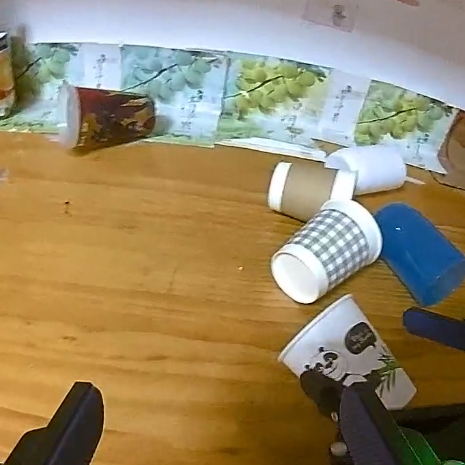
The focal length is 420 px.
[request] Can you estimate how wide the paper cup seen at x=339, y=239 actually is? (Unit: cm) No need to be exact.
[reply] 6 centimeters.
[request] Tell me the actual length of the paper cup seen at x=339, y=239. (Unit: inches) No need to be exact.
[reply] 4 inches.
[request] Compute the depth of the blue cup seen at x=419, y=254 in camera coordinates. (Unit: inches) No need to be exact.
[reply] 14 inches.
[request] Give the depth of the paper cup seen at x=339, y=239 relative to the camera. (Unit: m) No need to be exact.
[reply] 0.34 meters.
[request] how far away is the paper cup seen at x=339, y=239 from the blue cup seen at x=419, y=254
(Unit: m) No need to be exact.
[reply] 0.09 meters.
